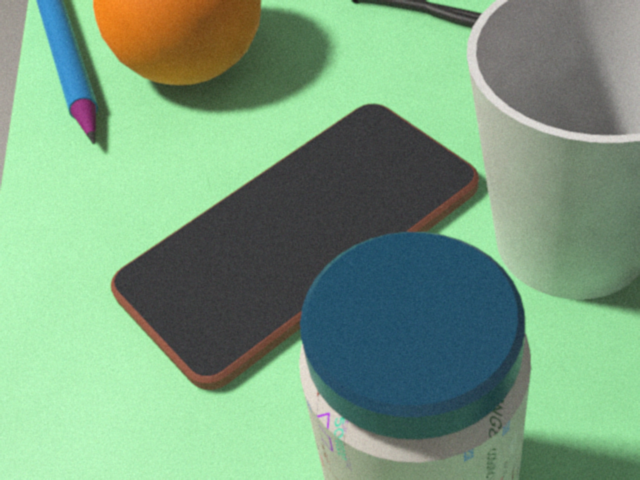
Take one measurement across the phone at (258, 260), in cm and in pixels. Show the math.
True span ≈ 15.0 cm
Edge pixels: (153, 341), (425, 133)
Span in the image = √((425 - 153)² + (341 - 133)²) = 342 px
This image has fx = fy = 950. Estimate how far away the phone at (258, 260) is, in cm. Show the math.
Distance from the camera = focal length × true span / span in the image = 950 × 15.0 / 342 = 41.7 cm
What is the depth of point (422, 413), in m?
0.22
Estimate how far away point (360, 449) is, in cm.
23.6
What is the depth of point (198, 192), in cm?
42.3
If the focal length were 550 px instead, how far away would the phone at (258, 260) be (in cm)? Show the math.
Distance from the camera = focal length × true span / span in the image = 550 × 15.0 / 342 = 24.1 cm
